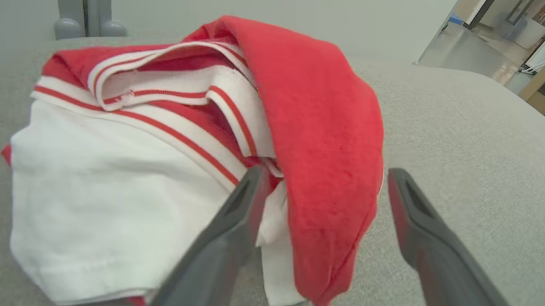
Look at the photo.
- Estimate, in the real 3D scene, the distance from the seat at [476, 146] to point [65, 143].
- about 49.2 cm
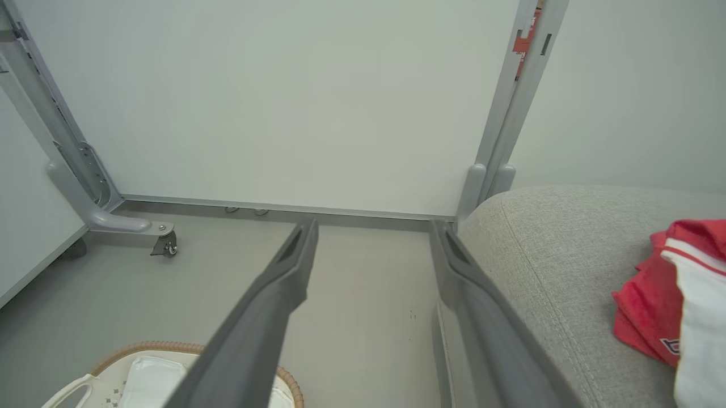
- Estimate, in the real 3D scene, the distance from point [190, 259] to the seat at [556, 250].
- about 75.3 cm
